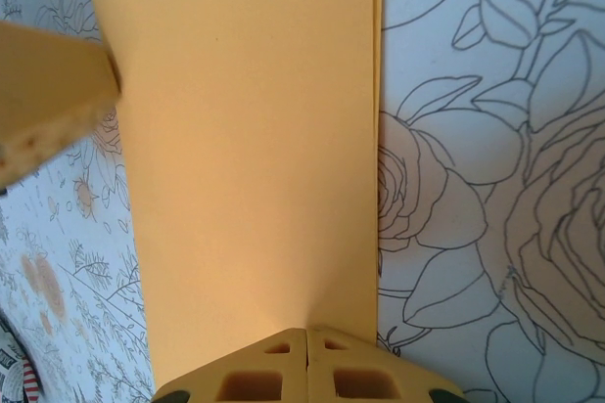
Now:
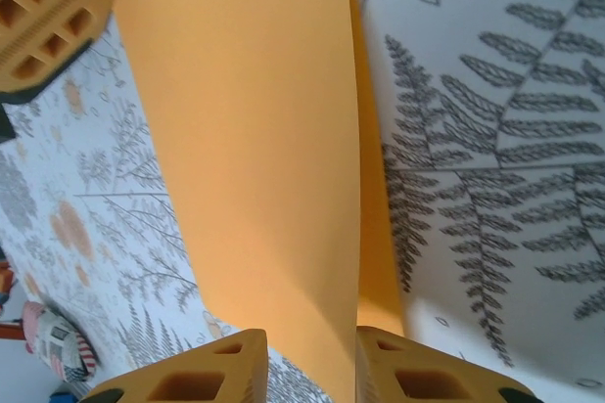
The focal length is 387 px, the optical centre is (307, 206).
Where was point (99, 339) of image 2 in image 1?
[49, 379]
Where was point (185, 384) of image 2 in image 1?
on the gripper
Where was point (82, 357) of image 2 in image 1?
[26, 390]
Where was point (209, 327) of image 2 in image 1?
out of view
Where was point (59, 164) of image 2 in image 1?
[48, 230]
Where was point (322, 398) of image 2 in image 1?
out of view
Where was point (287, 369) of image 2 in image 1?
out of view
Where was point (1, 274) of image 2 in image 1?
out of view
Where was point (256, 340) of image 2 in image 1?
on the gripper
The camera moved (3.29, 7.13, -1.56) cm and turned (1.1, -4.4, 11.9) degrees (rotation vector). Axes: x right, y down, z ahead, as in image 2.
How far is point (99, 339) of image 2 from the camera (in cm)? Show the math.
In image 1: (49, 379)
Lens distortion: small
Without the rotation = (49, 379) rotated by (-1.1, 4.4, -11.9) degrees = (127, 425)
Parallax in y = 425 − 339 = 86 px
Pixels from centre = 425 − 206 = 219 px
Depth = (focal length × move down − pixels from centre × move ahead) / parallax = (387 × 7.13 − 219 × (-1.56)) / 86 = (2759.31 − (-341.64)) / 86 = 3100.95 / 86 = 36.1 cm
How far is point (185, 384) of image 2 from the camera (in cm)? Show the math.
In image 1: it moves with the camera, so can't triangulate
Estimated depth ≈ 7.3 cm
